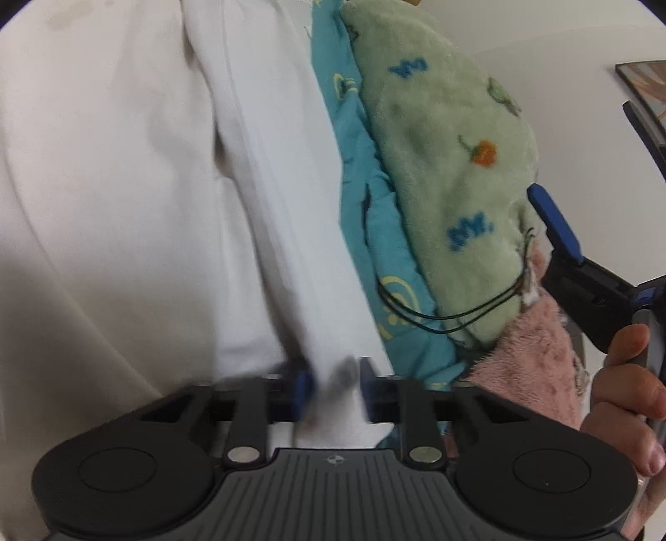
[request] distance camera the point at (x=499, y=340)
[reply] 15.1 in
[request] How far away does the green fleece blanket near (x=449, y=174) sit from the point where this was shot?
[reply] 13.5 in
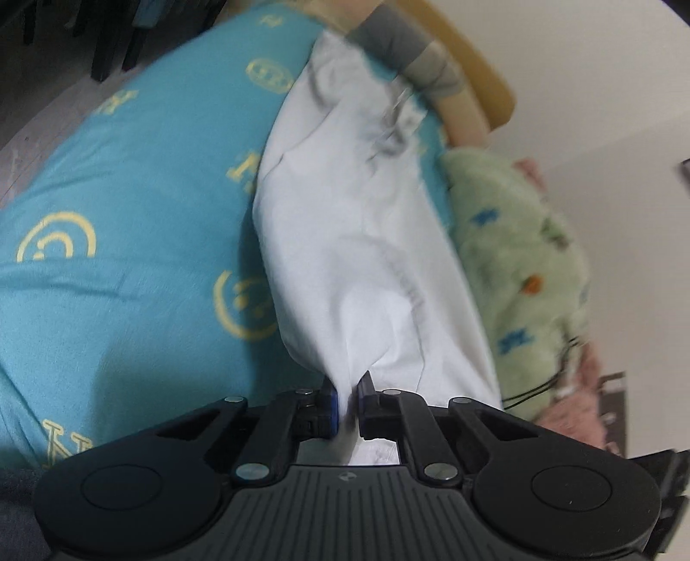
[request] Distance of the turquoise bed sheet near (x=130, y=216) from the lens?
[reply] 8.5 in
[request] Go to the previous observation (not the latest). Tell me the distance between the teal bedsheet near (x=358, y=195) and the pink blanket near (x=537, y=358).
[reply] 12.5 in
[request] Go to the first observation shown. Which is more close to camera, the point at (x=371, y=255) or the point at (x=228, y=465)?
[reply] The point at (x=228, y=465)
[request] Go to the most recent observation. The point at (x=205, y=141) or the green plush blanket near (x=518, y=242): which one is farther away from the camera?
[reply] The green plush blanket near (x=518, y=242)
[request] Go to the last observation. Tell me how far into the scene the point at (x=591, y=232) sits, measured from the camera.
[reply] 35.3 in
